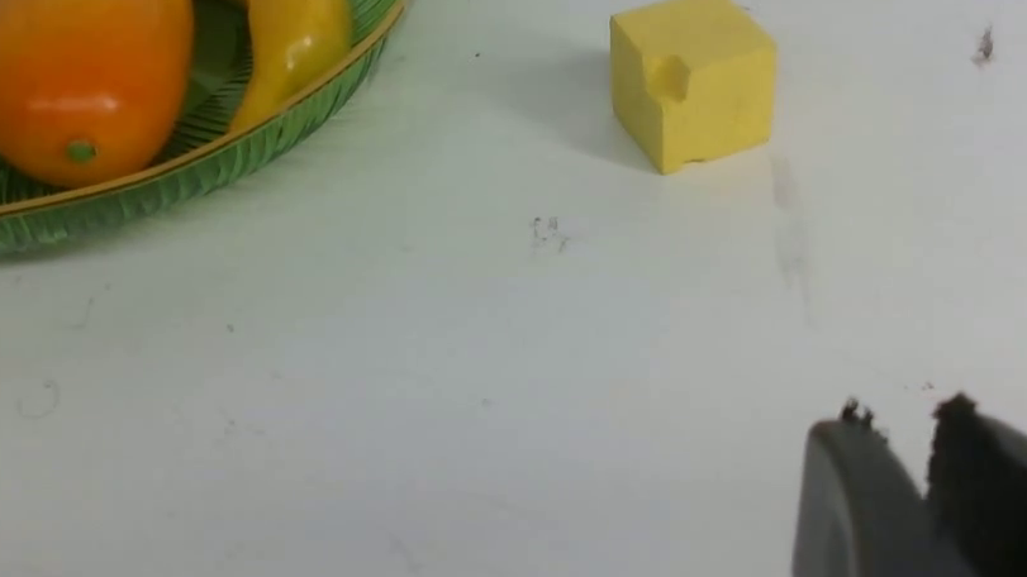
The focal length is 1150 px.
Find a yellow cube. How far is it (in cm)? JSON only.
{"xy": [693, 79], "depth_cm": 30.7}
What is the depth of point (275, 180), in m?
0.345
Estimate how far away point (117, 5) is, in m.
0.325
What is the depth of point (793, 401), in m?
0.262
